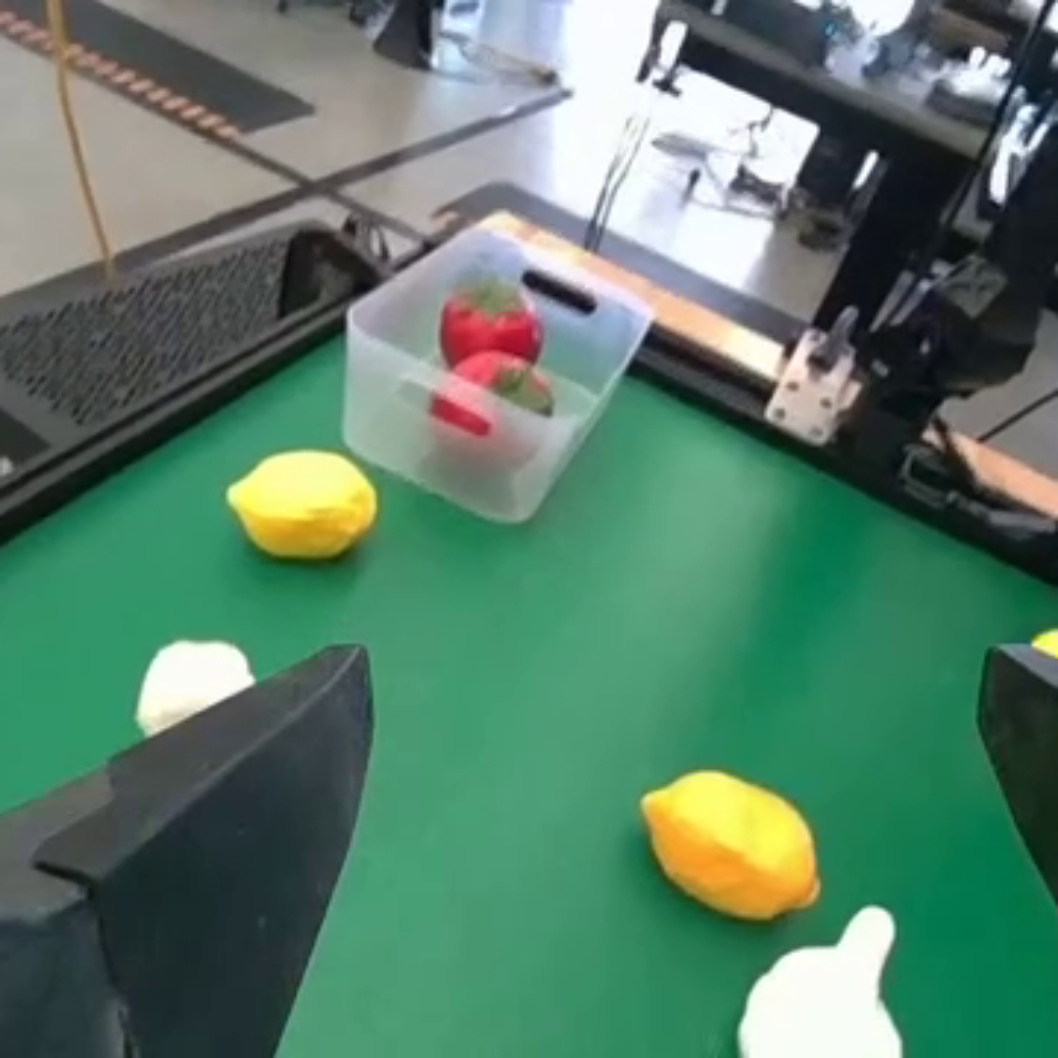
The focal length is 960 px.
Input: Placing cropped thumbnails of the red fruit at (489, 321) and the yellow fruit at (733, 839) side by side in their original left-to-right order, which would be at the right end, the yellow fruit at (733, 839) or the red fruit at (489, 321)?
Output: the yellow fruit
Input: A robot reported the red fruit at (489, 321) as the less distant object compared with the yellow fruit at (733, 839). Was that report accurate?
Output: no
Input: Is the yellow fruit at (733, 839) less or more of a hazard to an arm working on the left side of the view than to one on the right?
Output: less
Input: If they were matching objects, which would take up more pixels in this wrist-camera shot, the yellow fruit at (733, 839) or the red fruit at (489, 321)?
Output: the yellow fruit
